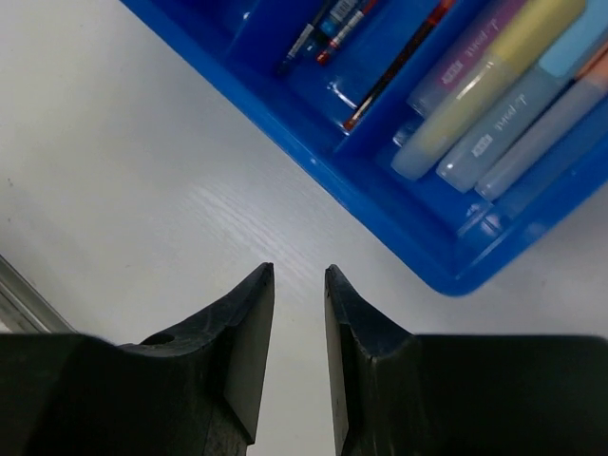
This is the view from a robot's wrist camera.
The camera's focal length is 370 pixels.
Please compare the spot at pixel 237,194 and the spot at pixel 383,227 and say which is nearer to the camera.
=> the spot at pixel 383,227
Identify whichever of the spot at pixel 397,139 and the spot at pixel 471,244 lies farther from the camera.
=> the spot at pixel 397,139
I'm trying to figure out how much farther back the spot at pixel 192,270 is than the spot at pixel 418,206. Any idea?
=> 8.0 cm
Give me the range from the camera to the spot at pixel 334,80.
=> 24.3 cm
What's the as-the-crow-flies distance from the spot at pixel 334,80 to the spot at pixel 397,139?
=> 5.7 cm
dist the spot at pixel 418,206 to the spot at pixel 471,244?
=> 5.5 cm
